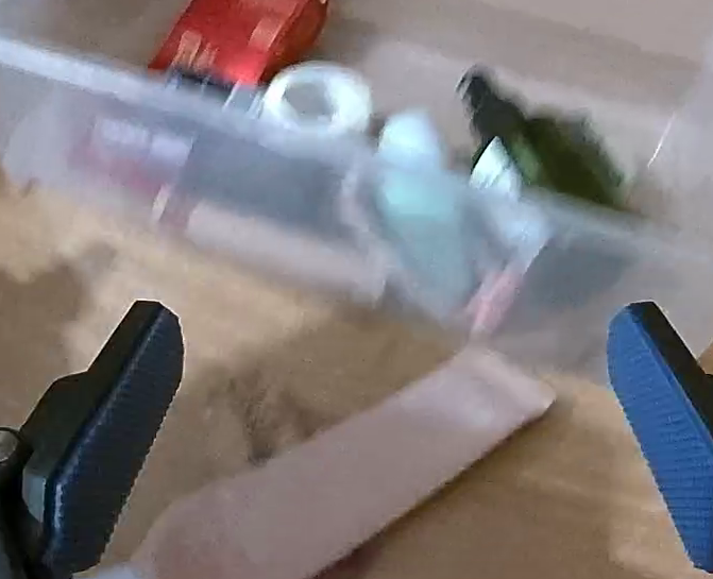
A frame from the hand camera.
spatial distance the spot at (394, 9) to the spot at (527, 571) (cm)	24
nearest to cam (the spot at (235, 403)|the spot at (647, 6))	spot at (235, 403)
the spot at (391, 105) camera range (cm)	27
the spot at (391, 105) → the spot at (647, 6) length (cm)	12
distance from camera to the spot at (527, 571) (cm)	17
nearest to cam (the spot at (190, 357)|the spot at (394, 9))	spot at (190, 357)
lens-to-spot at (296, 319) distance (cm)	21
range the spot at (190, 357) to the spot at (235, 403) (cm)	3
